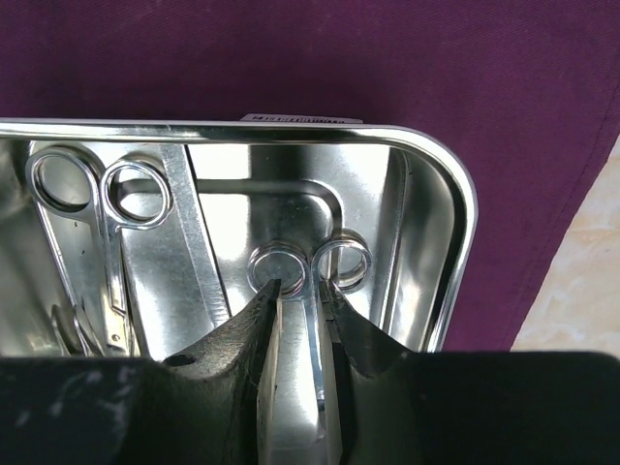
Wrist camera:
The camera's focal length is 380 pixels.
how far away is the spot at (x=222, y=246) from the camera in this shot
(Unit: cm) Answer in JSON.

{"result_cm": 15.8}

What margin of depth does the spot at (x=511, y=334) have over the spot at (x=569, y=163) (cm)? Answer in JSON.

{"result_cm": 4.3}

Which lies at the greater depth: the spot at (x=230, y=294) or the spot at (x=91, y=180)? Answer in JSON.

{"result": "spot at (x=230, y=294)"}

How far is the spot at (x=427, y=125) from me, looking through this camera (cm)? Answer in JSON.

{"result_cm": 13.8}

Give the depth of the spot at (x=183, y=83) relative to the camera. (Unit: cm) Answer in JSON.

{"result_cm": 12.8}

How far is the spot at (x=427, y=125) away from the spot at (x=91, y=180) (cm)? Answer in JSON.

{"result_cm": 12.5}

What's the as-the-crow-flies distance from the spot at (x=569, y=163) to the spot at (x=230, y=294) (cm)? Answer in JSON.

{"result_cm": 15.0}

